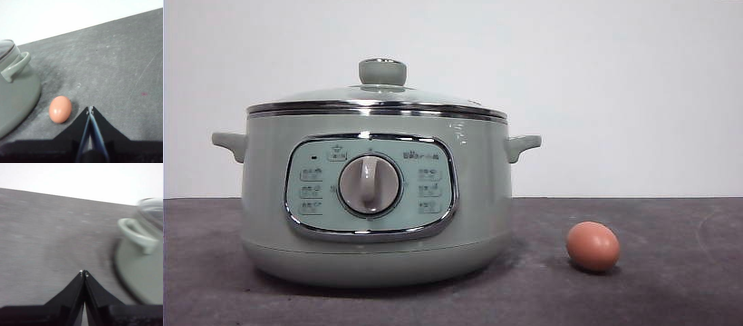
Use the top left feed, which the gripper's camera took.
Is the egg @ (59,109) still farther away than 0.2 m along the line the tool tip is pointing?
no

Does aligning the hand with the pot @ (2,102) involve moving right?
no

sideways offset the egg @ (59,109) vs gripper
For the egg @ (59,109): 56 mm to the left.

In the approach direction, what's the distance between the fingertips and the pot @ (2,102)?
Still 131 mm.

